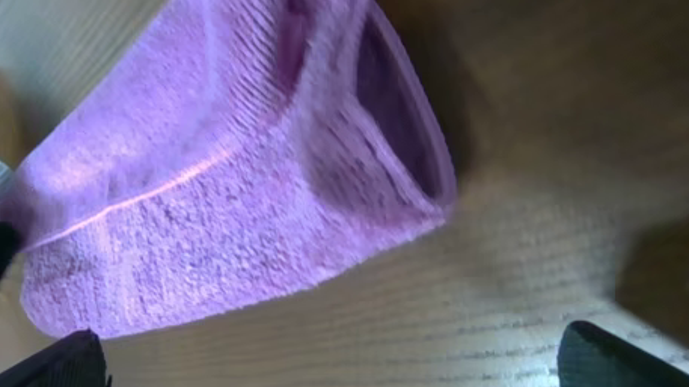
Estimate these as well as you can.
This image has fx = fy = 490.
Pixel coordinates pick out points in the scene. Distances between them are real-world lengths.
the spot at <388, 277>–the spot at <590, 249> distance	5.6 cm
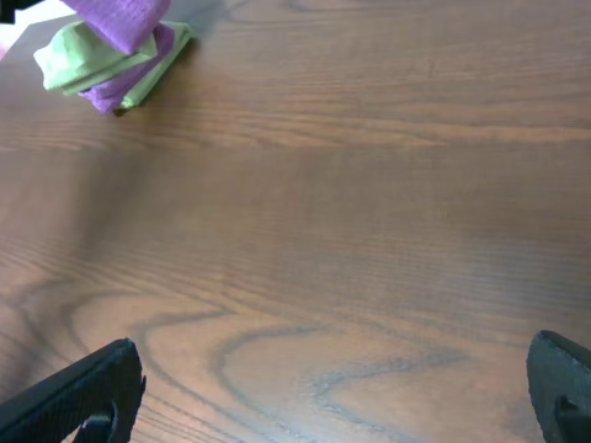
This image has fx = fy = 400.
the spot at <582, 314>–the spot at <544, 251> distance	4.8 cm
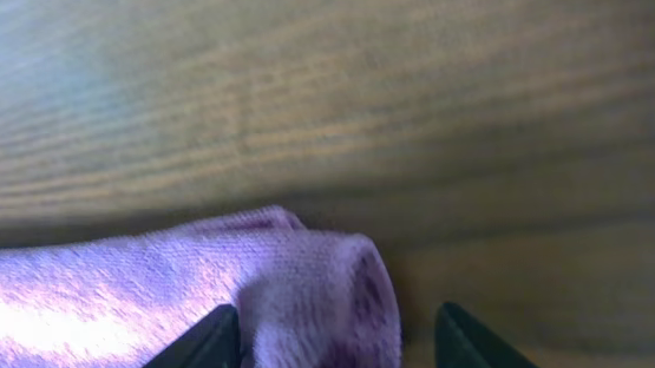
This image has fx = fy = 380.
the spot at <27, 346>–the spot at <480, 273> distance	16.4 cm
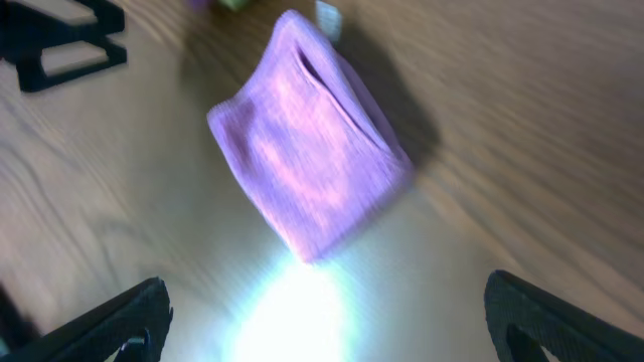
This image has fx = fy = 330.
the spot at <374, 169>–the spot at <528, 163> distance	11.3 cm
